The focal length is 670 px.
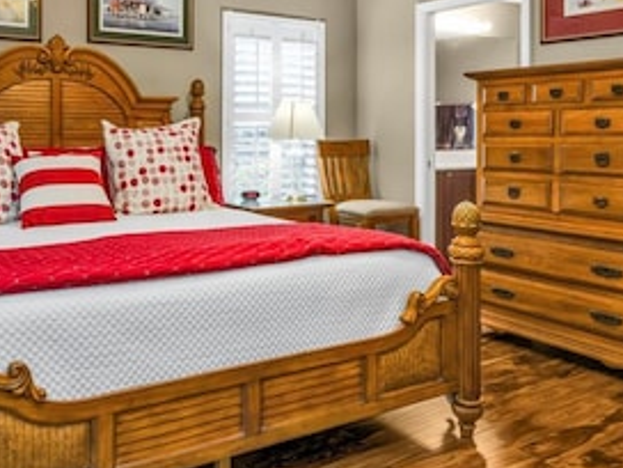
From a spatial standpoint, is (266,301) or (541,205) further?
(541,205)

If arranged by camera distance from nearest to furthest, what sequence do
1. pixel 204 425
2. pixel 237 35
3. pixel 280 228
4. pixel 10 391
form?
pixel 10 391 → pixel 204 425 → pixel 280 228 → pixel 237 35

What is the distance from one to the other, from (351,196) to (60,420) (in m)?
3.51

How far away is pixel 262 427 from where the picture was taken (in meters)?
2.26

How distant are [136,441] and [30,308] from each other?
519mm

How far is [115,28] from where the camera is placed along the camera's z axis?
3.95m

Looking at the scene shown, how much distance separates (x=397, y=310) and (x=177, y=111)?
7.83 ft

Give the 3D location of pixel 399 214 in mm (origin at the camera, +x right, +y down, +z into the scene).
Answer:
(552, -151, 4605)

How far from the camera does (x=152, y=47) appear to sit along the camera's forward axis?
4135mm

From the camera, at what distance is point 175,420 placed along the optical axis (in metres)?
2.06

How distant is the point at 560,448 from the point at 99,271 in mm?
1812

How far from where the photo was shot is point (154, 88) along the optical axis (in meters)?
4.19

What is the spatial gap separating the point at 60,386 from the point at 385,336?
3.85 ft

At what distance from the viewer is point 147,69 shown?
4.14 m

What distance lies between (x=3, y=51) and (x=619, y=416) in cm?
348

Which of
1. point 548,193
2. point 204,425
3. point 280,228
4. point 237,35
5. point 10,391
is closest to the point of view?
point 10,391

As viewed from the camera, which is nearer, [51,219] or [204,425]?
[204,425]

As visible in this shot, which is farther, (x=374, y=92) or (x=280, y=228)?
(x=374, y=92)

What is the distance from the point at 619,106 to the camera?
10.8 feet

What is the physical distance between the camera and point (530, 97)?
363 centimetres

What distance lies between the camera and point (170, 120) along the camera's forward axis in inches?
166

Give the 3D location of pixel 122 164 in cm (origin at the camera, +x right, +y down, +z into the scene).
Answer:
(-101, -37, 340)

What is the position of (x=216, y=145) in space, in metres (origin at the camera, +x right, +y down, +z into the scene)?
(-0.68, -0.62, 4.55)
